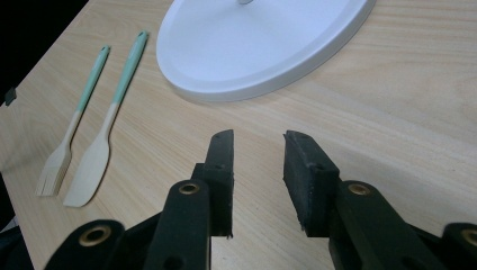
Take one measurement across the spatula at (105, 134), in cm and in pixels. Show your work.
Actual span: about 20.1 cm
Opposite edges: (76, 205), (148, 36)
Span in pixels = sqrt((148 - 76)^2 + (205 - 36)^2) = 184 px
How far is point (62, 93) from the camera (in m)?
0.33
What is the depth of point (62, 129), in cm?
29.1
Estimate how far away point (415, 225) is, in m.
0.11
